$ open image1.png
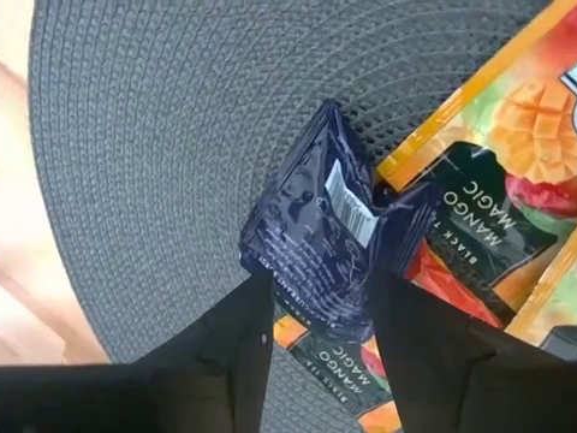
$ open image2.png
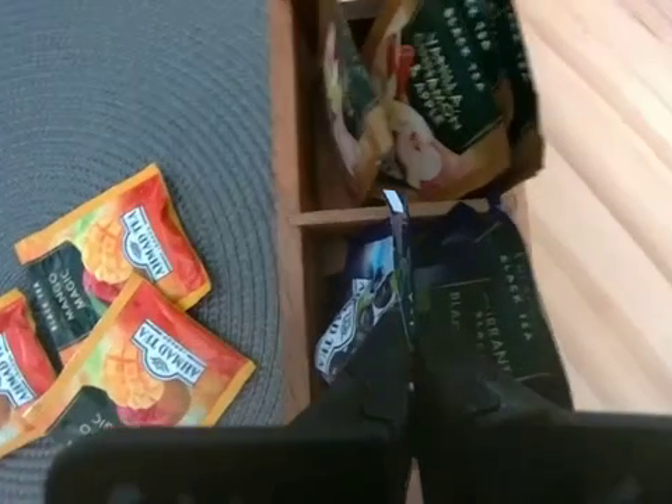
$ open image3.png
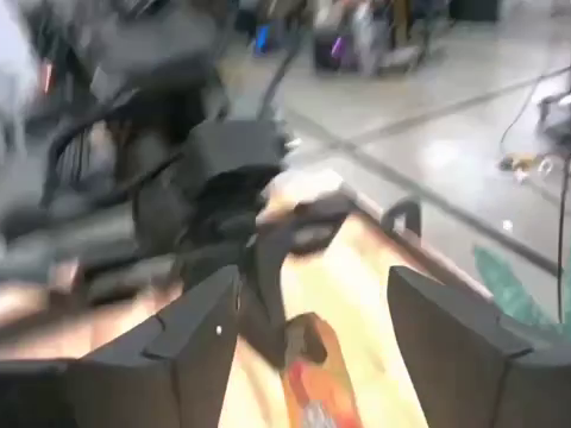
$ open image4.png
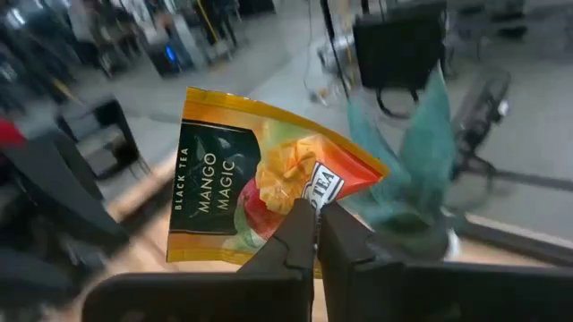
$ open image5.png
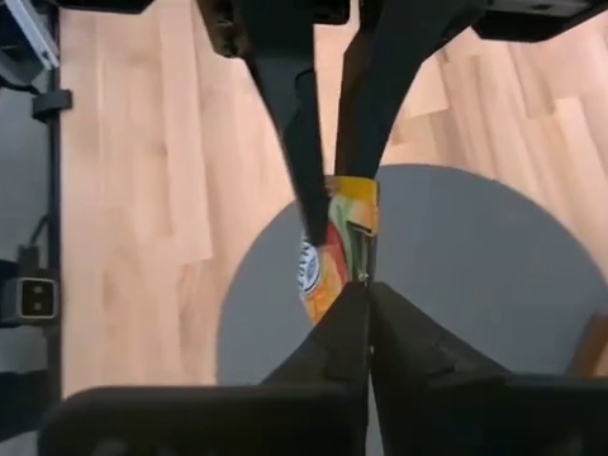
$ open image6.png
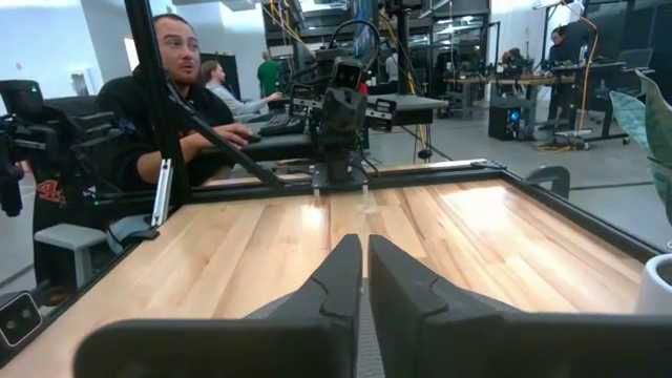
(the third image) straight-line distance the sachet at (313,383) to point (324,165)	276.8 cm
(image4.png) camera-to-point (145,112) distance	393.2 cm
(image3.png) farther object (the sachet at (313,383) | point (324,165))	point (324,165)
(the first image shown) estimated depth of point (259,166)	15.0 cm
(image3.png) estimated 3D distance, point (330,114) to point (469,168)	169.2 cm
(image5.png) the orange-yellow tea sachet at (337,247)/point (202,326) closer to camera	the orange-yellow tea sachet at (337,247)
